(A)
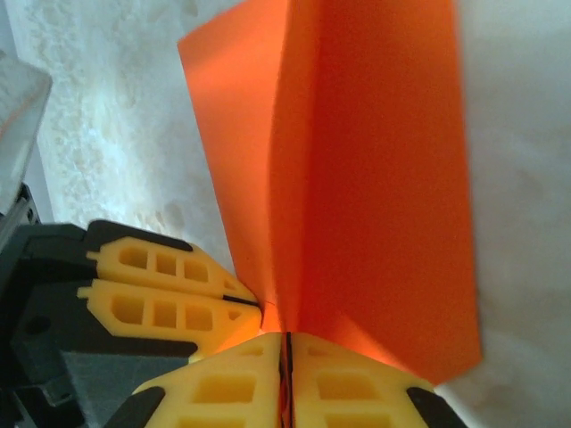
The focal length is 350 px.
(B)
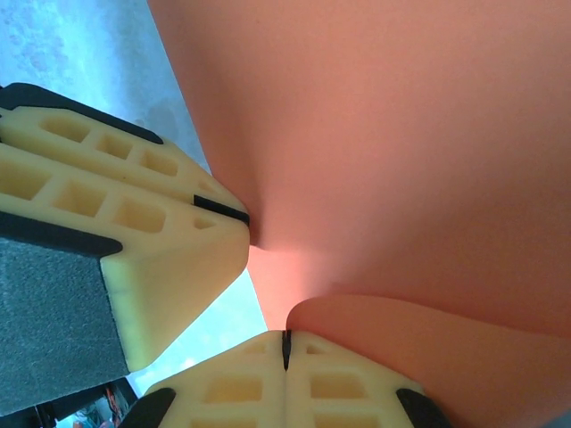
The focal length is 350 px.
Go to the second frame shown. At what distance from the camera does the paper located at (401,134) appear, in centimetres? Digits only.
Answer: 6.1
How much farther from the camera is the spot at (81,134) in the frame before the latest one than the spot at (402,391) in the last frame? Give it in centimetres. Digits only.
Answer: 25.8
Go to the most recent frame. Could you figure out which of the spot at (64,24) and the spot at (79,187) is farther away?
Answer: spot at (64,24)
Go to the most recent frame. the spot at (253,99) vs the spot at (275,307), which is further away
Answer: spot at (275,307)
